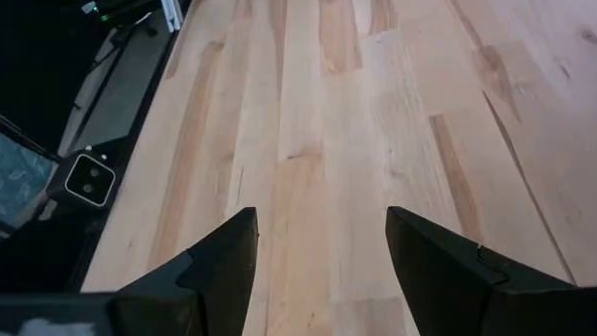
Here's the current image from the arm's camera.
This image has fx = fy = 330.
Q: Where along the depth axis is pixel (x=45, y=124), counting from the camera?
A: Pixel (x=45, y=124) sits about 2.176 m away.
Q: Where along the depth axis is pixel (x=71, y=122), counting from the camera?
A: Pixel (x=71, y=122) sits about 2.343 m away.
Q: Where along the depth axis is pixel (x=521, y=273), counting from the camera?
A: Pixel (x=521, y=273) sits about 0.065 m away.
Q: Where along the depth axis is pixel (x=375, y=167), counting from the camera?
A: Pixel (x=375, y=167) sits about 0.251 m away.
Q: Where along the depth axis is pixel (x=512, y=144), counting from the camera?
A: Pixel (x=512, y=144) sits about 0.222 m away.
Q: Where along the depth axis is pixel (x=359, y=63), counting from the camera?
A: Pixel (x=359, y=63) sits about 0.323 m away.
